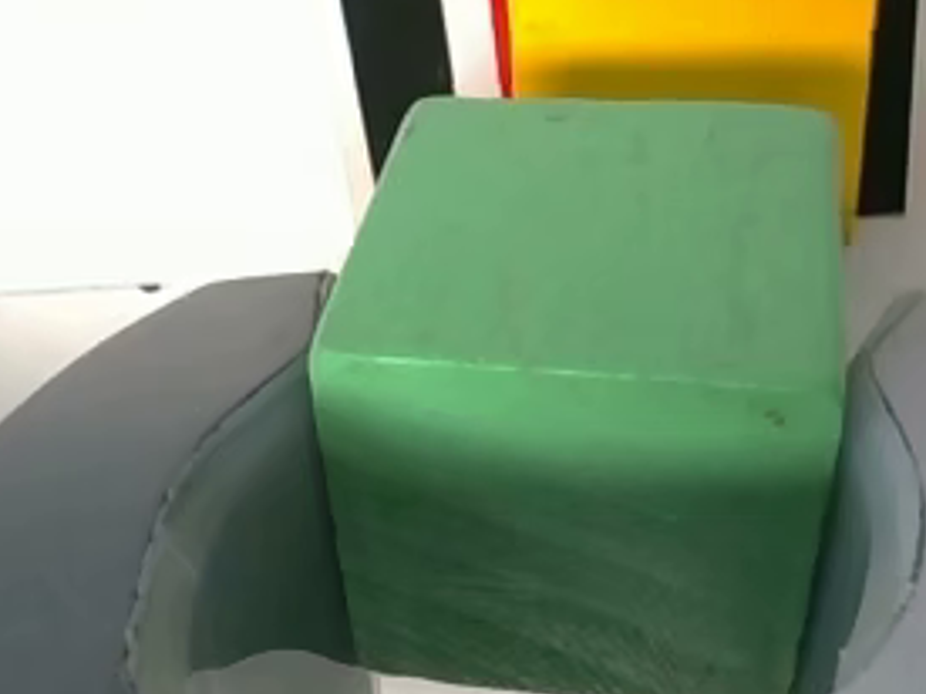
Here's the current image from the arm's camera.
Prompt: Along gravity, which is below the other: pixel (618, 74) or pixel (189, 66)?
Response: Pixel (189, 66)

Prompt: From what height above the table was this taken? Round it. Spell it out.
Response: Twenty-three centimetres

